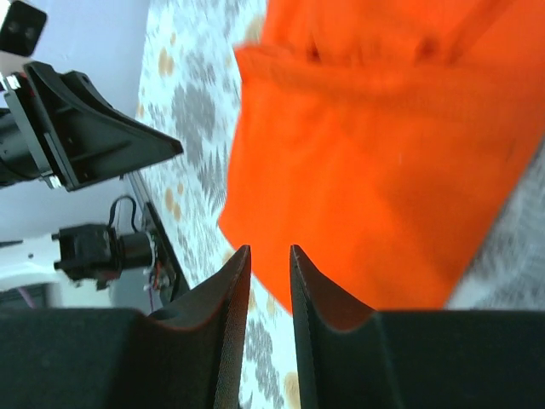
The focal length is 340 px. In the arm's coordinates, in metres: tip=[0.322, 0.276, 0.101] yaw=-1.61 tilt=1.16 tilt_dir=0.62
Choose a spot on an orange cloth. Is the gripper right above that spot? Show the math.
Orange cloth: at (390, 127)
Spot straight below the gripper: (381, 237)
Gap right in the picture: about 0.006 m
Gap up in the picture: about 0.062 m
Picture right, in the arm's axes = (cos(yaw), sin(yaw)) = (cos(-1.61), sin(-1.61)) = (-0.039, -0.999)
Picture up, in the arm's axes = (-sin(yaw), cos(yaw)) = (0.999, -0.039)
Move = gap right * picture right + gap up * picture up = 0.006 * (-0.039, -0.999) + 0.062 * (0.999, -0.039) = (0.062, -0.008) m
Goal = tip + move = (0.322, 0.276) + (0.062, -0.008) = (0.384, 0.268) m
Length of the move = sqrt(0.062^2 + (-0.008)^2) = 0.063 m
Lined up (within 0.02 m)? 0.063 >= 0.02, so no
